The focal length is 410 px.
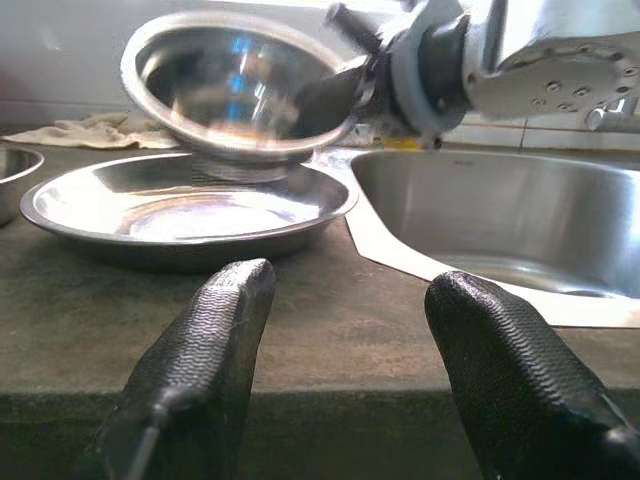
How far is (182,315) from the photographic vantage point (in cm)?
7.2

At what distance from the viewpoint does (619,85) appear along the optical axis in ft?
0.559

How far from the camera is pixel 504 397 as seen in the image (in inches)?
2.64

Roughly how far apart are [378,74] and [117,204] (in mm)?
188

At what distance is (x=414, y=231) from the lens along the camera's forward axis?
0.642 m

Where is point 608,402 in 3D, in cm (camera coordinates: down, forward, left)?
(2.4, 5.7, -4.0)

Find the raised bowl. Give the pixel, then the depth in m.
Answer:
[235,84], 0.256 m

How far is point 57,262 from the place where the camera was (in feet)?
0.686

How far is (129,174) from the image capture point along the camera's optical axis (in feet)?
0.958

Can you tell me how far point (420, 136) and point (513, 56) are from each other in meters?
0.064

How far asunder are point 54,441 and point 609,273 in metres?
0.682

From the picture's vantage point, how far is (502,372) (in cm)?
6.8

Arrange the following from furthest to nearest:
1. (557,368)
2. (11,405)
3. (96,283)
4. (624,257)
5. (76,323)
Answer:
(624,257)
(96,283)
(76,323)
(11,405)
(557,368)

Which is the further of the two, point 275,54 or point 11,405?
point 275,54

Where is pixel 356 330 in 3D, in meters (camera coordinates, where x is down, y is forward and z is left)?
(0.038, 0.167, -0.013)

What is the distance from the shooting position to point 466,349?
0.082 meters

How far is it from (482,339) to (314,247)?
0.173 m

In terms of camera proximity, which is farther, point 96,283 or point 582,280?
point 582,280

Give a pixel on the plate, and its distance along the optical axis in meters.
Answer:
(181, 205), 0.293 meters
